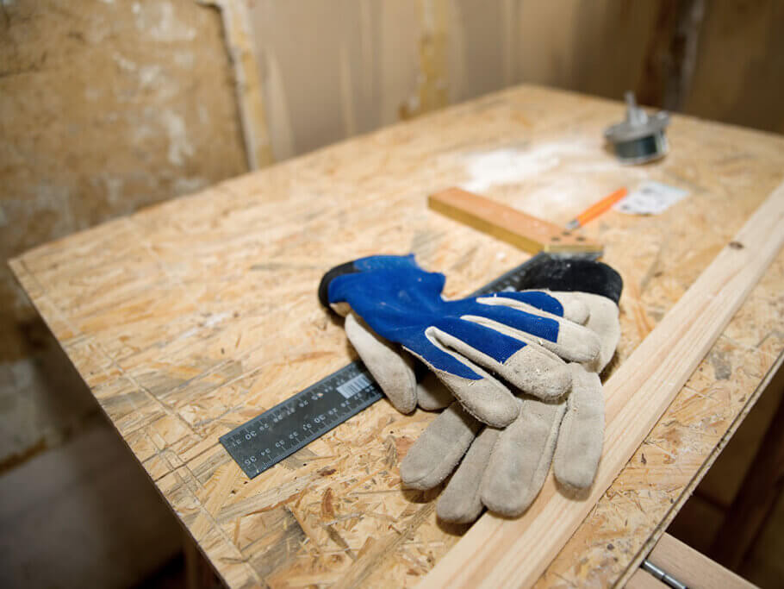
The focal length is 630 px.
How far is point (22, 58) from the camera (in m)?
0.648
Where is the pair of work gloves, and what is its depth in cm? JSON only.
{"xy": [477, 369], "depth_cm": 44.3}
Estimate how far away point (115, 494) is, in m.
0.865
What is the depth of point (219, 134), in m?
0.832
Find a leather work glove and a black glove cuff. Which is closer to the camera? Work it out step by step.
Leather work glove: at (458, 337), depth ≈ 46.0 cm
Black glove cuff: at (575, 278), depth ≈ 55.4 cm
Depths: 46.0 < 55.4
Answer: leather work glove
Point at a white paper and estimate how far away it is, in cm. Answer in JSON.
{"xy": [650, 198], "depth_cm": 74.7}
